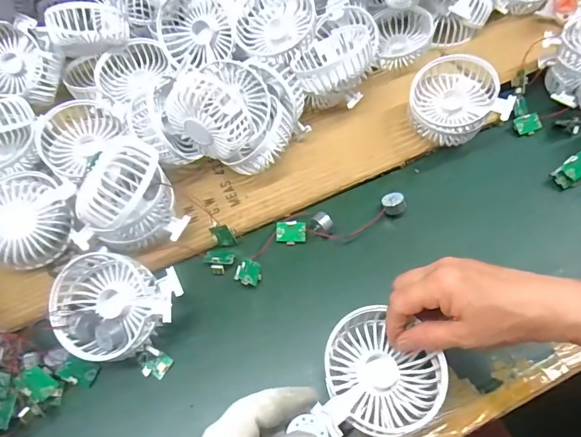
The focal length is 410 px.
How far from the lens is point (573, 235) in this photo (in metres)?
0.42

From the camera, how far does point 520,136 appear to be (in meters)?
0.49

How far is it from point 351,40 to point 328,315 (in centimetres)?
31.3

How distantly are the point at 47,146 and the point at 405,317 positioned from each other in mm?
409

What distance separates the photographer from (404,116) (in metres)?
0.49

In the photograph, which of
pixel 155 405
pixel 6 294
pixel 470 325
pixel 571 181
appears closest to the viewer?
pixel 470 325

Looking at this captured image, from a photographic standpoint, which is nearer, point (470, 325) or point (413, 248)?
point (470, 325)

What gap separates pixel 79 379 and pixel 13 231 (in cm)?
15.4

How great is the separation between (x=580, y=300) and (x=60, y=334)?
1.281ft

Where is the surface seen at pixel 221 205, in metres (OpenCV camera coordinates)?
(-0.074, -0.014, 0.443)

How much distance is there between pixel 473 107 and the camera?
1.508 ft

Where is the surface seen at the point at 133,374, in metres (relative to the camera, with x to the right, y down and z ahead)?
(-0.140, 0.139, 0.363)

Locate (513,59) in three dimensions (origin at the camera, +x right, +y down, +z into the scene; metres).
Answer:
(0.296, -0.210, 0.541)

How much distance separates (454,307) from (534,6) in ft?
1.72

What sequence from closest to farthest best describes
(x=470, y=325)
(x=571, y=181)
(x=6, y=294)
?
(x=470, y=325)
(x=6, y=294)
(x=571, y=181)

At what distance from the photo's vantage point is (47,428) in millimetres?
344

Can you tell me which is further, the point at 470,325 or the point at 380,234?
the point at 380,234

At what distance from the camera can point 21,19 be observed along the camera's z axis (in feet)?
1.71

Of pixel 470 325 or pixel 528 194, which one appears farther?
pixel 528 194

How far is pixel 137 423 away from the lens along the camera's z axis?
0.34 metres

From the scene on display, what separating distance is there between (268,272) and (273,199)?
8.2 centimetres

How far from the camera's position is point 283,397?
220mm

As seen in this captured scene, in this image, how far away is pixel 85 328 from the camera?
0.35 meters
